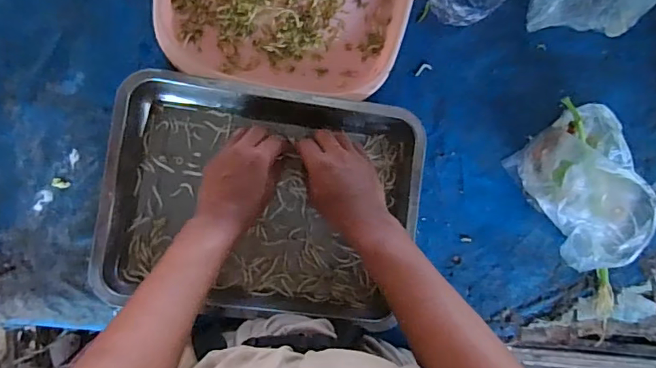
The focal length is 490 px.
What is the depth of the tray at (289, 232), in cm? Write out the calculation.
Opposite edges: (103, 181), (417, 230)
Real span ≈ 36.3 cm
Apparent span = √((417 - 103)² + (230 - 181)²) = 318 px
Distance = focal length × real span / apparent span = 490 × 36.3 / 318 = 55.9 cm
